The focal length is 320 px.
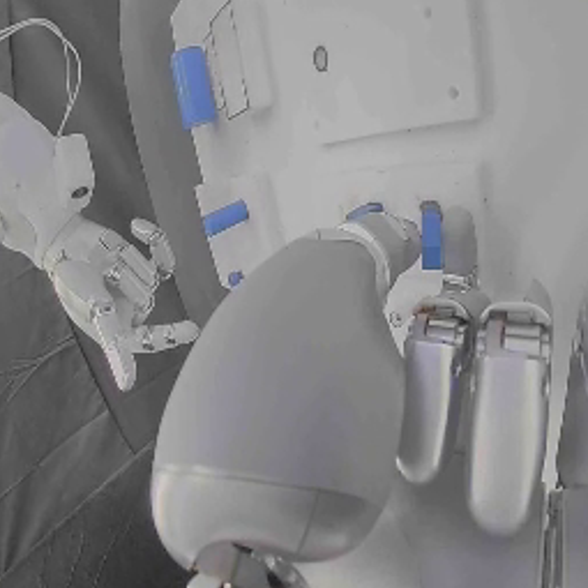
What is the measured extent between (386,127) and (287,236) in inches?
5.35

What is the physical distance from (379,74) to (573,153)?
94 mm

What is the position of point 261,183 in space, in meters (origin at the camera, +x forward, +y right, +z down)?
(0.254, -0.028, -0.072)

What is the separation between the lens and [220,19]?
20.5cm

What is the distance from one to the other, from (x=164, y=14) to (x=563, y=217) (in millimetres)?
496

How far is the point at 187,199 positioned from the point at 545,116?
470 millimetres

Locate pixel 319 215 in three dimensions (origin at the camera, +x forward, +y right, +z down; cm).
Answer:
(20.7, 1.6, -4.2)

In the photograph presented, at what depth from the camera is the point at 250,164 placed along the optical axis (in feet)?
0.90

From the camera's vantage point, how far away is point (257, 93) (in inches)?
8.25

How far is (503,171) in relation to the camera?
0.359ft

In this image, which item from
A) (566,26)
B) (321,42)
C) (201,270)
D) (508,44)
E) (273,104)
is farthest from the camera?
(201,270)

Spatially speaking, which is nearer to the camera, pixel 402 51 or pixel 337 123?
pixel 402 51

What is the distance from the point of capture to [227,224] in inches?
10.77

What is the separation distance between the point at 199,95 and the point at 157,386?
133.6cm

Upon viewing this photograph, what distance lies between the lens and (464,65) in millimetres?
100

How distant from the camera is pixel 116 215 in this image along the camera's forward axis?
1147 mm

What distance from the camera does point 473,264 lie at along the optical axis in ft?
0.43

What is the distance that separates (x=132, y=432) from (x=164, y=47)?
51.08 inches

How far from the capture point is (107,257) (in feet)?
0.98

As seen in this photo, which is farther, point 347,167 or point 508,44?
point 347,167

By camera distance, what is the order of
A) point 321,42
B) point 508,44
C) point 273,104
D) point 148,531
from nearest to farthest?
1. point 508,44
2. point 321,42
3. point 273,104
4. point 148,531

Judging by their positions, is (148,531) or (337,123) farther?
(148,531)

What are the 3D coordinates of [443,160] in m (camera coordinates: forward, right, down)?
(0.130, 0.069, -0.051)
